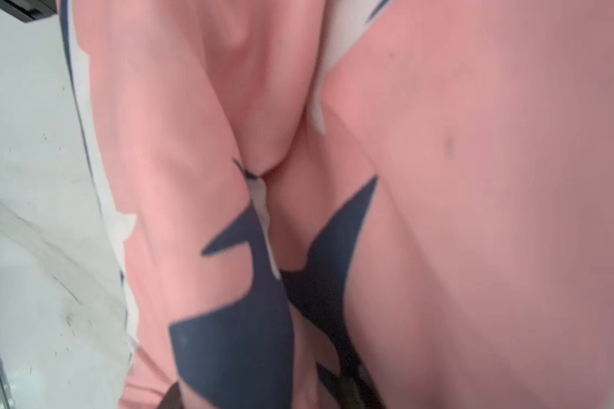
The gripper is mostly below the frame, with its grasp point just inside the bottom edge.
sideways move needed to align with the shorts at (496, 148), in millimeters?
Right 37 millimeters.
